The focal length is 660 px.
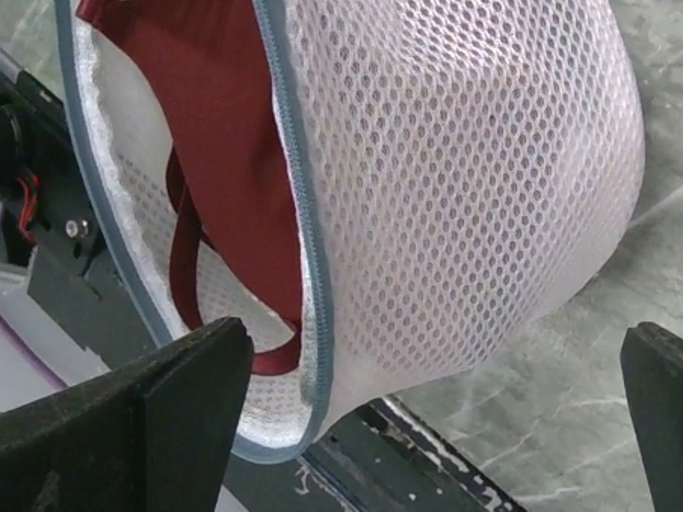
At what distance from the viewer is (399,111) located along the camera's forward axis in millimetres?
150

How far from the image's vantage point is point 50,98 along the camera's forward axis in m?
0.439

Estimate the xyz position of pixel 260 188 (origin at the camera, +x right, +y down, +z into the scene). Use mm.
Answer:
(-27, -23, 235)

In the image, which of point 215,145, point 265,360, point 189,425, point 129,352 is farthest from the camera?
point 129,352

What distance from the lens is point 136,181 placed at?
0.837ft

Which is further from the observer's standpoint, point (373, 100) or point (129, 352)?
point (129, 352)

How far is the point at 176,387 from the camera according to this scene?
0.383 ft

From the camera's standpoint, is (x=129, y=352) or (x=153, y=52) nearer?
(x=153, y=52)

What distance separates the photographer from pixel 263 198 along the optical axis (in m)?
0.235

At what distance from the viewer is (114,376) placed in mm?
116

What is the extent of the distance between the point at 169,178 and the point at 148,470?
162mm

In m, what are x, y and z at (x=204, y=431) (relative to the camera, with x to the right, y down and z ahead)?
(-0.025, 0.033, 0.128)

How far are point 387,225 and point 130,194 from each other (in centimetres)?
13.4

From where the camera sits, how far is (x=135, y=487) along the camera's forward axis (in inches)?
4.07

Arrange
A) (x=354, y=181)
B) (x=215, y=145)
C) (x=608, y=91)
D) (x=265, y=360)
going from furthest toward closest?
(x=215, y=145)
(x=265, y=360)
(x=608, y=91)
(x=354, y=181)

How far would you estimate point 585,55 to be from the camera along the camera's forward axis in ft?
0.586

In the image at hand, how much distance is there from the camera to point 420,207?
0.512ft

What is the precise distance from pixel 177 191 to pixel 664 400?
193mm

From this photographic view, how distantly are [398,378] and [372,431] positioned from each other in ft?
0.542

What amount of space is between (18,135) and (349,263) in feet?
1.159

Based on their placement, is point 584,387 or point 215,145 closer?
point 215,145

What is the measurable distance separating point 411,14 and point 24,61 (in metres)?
0.372

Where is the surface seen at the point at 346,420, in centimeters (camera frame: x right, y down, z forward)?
(0.4, 8.3, 33.7)
